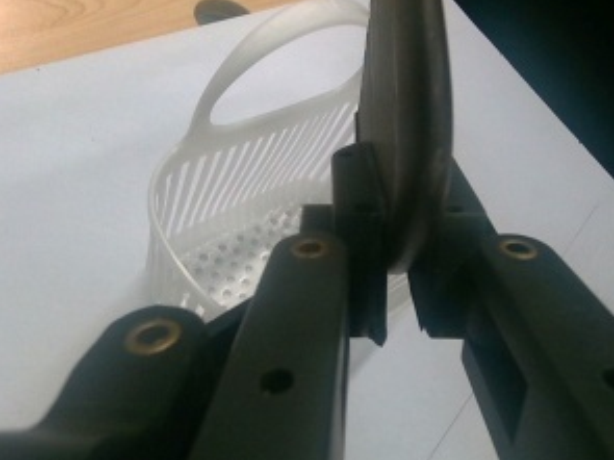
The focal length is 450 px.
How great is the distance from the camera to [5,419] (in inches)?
7.46

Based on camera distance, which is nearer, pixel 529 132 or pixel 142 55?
pixel 142 55

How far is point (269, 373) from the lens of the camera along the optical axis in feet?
0.188

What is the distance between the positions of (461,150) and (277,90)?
0.156 metres

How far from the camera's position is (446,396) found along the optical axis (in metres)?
0.258

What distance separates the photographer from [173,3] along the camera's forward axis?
1.112 feet

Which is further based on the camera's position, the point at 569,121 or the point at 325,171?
the point at 569,121

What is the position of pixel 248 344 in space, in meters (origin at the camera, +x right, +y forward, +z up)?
(-0.008, 0.062, -0.015)

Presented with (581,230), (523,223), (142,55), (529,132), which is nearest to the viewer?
(142,55)

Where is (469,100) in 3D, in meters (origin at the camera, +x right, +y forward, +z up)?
(0.148, 0.394, 0.117)

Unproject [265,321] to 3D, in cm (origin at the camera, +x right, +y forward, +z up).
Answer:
(-0.6, 6.6, -1.3)

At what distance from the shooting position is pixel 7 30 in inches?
11.09

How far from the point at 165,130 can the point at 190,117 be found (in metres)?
0.018

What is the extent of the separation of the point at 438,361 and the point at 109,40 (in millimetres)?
290

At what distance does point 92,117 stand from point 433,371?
24.0cm

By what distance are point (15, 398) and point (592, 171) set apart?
477mm

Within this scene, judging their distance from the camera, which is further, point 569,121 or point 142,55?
point 569,121

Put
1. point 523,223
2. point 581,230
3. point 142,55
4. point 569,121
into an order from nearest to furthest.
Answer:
point 142,55 < point 523,223 < point 581,230 < point 569,121

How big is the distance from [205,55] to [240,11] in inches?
3.22

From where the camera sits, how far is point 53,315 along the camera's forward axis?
0.690 feet

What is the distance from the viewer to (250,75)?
0.312 m

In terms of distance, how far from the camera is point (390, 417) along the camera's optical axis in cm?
24.1

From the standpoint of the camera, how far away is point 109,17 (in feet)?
1.025
